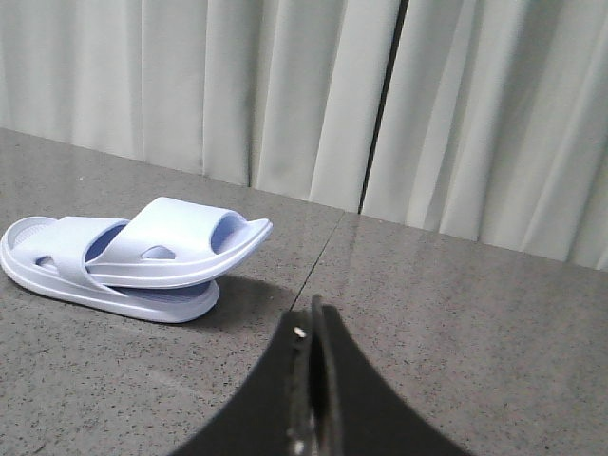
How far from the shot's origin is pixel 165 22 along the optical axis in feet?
2.477

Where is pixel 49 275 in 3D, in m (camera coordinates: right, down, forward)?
(-0.236, 0.055, 0.443)

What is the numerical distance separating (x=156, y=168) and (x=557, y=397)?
0.687 metres

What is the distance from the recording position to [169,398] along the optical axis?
360 millimetres

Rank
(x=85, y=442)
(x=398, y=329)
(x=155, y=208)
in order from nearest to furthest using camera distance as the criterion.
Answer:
1. (x=85, y=442)
2. (x=155, y=208)
3. (x=398, y=329)

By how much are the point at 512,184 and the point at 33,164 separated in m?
0.761

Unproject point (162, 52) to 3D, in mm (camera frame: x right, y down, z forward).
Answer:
(-227, -270, 775)

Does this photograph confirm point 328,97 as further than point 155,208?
Yes

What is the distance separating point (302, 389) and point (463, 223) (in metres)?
0.714

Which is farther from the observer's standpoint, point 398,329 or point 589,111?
point 589,111

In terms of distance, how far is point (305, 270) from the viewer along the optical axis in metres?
0.576

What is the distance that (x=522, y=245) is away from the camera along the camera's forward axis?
0.738m

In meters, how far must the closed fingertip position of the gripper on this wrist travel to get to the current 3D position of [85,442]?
0.273

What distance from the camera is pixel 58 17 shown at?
2.675 ft

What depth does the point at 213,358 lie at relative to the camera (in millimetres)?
407

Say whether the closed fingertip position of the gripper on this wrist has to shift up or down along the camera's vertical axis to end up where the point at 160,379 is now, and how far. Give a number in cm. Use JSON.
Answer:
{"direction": "down", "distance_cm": 9.8}

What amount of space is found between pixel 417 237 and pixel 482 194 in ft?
0.394

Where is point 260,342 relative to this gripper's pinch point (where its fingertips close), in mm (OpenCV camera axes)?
(-40, 84, 318)

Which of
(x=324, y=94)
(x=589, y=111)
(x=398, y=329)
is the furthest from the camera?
(x=324, y=94)

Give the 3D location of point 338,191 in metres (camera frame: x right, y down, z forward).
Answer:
(0.063, -0.043, 0.785)

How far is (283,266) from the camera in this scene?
57.7cm

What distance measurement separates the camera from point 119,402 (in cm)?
34.9

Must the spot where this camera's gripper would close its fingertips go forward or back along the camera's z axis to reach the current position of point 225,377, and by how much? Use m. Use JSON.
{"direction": "forward", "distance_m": 0.271}

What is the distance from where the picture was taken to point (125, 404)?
1.144 feet

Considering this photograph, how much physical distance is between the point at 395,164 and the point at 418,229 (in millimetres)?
112

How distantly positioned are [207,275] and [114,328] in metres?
0.103

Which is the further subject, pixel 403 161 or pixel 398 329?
pixel 403 161
